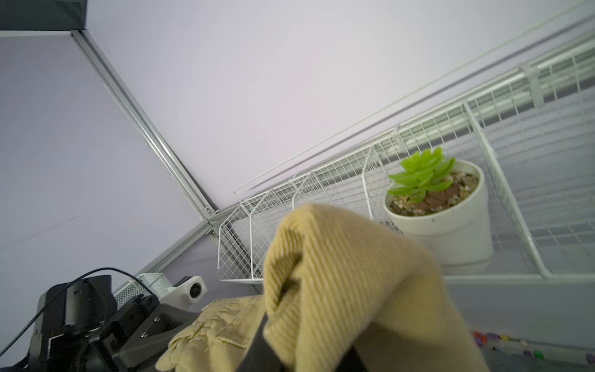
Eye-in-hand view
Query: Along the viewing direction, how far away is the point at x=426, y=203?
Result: Approximately 19.9 cm.
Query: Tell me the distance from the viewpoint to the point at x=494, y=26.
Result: The point at x=494, y=26 sits about 21.7 cm away.
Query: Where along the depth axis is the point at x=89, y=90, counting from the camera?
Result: It's about 53.6 cm away.
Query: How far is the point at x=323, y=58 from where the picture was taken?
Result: 30.9 cm, roughly.
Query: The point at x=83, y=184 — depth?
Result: 47.9 cm from the camera.
